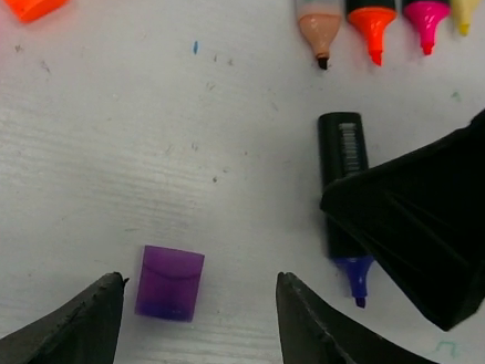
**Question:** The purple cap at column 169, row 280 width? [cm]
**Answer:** 2.5 centimeters.

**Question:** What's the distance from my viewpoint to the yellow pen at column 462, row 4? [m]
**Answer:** 0.244 meters.

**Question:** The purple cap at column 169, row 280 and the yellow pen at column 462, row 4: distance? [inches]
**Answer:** 8.8 inches.

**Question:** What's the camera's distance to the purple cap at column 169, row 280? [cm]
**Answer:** 18.5 centimeters.

